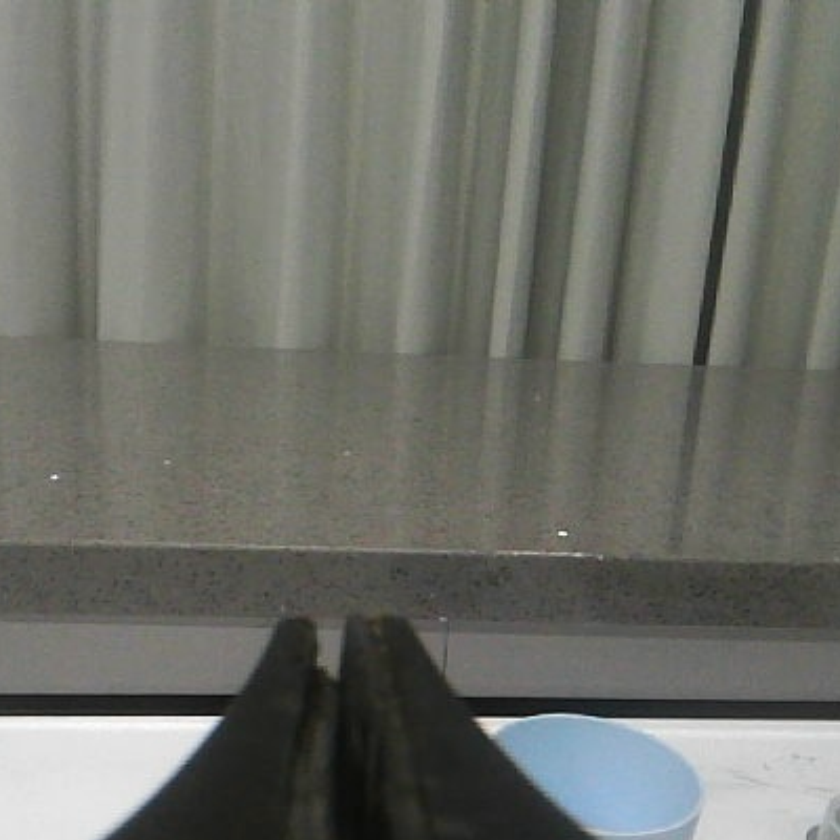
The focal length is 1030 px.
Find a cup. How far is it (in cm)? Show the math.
Position in the image: (610, 775)
Endpoints: (531, 716), (692, 837)
Span in pixels = sqrt((692 - 531)**2 + (837 - 716)**2) = 201 px
Actual span ~ 7.6 cm
Depth = focal length * actual span / span in pixels = 1030 * 7.6 / 201 = 38.9 cm
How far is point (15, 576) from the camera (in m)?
0.53
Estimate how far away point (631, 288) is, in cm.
114.8
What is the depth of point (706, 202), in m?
1.12
